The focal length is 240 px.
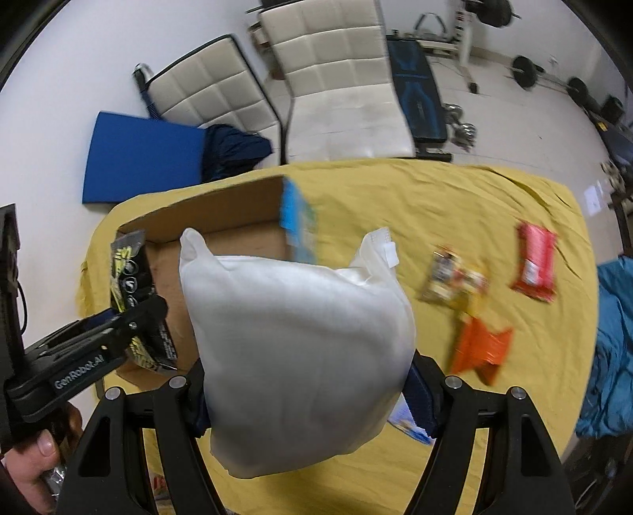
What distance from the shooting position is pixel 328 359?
8.3cm

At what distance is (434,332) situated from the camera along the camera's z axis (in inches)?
10.97

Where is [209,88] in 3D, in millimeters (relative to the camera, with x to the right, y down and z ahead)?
(-360, -613, 607)

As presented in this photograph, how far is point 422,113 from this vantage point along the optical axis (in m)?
0.968

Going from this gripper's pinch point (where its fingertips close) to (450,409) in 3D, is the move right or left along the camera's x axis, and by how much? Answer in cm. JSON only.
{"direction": "right", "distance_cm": 4.4}

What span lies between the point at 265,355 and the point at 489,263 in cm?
32.0

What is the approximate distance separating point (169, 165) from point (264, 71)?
4.037ft

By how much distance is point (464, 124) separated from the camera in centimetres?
92.4

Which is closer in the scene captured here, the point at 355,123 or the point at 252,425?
the point at 252,425

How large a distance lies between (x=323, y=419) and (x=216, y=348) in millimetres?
52

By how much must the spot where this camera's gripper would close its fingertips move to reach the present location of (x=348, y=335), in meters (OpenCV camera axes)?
(0.011, -0.013, -0.047)

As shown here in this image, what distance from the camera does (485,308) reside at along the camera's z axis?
26.3cm

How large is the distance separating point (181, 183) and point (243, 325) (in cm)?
80.2

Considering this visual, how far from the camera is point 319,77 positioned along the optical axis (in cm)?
71.2

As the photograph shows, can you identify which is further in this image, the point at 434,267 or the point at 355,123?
the point at 355,123

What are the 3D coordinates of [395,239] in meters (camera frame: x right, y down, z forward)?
(0.105, -0.037, 0.307)

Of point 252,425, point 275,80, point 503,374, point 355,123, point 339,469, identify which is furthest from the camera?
point 275,80

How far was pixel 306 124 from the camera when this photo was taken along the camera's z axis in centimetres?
75.9

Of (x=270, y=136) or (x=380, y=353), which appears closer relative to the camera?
(x=380, y=353)

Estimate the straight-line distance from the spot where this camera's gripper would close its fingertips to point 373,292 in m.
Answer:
0.053

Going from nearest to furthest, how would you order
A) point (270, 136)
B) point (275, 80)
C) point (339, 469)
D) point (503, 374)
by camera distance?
point (503, 374), point (339, 469), point (270, 136), point (275, 80)

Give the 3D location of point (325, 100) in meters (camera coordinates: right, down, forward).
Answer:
(0.043, -0.634, 0.766)

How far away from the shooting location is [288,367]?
0.082m

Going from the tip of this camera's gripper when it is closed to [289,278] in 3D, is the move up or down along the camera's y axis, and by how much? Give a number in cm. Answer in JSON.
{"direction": "up", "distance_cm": 3.3}

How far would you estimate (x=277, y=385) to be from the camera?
8.2 cm

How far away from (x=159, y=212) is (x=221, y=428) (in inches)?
12.22

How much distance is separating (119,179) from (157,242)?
36.5 centimetres
